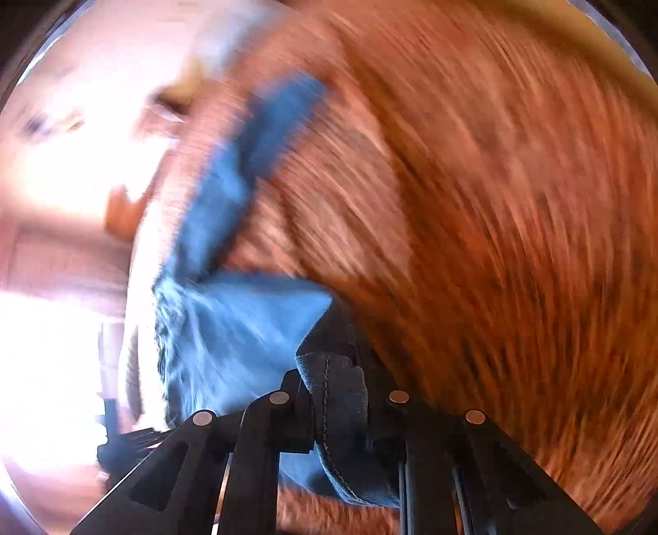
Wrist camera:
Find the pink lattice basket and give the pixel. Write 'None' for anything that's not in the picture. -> None
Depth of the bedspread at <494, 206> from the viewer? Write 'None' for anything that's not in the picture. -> 12 cm
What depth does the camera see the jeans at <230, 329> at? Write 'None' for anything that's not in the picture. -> 26 cm
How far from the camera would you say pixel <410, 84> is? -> 17 cm
